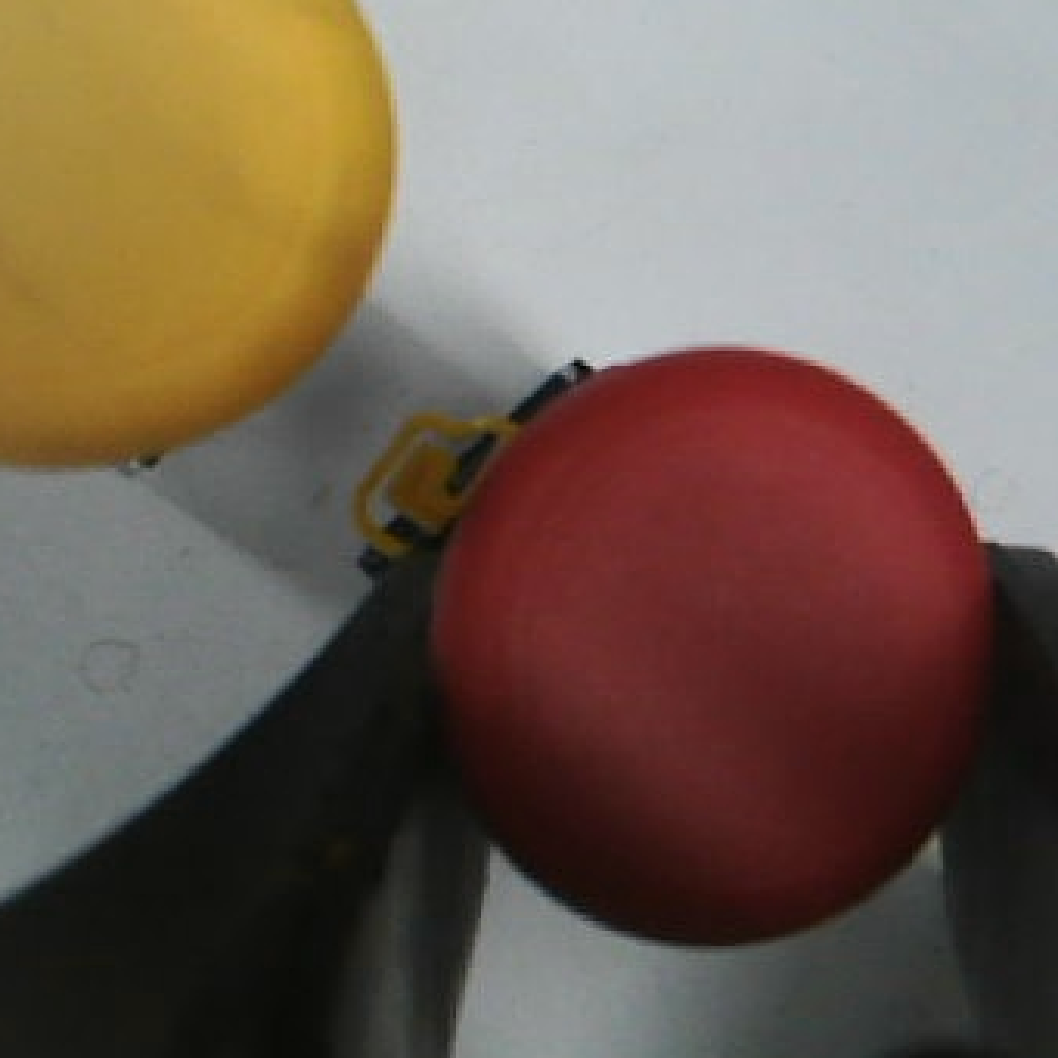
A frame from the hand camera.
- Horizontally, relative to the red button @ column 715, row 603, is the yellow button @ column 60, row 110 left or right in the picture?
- left
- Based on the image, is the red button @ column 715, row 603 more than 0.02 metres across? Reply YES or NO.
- YES
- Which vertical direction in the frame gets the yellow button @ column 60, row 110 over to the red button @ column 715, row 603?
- down
